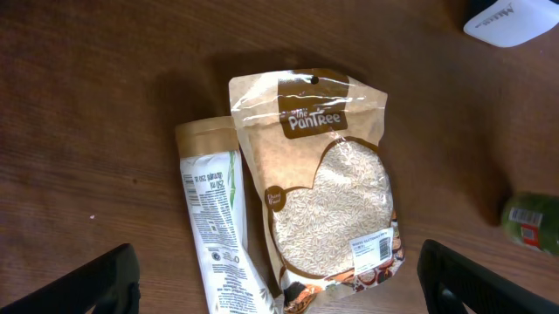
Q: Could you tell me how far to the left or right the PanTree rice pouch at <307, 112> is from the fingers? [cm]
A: 2.7 to the right
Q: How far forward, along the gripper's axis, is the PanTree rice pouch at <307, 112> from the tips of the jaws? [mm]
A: 194
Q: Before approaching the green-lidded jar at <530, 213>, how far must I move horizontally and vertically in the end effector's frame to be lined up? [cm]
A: 28.4 to the right / 12.4 down
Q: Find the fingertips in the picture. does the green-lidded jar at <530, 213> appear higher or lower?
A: higher
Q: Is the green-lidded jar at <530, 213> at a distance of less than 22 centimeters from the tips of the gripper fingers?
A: no
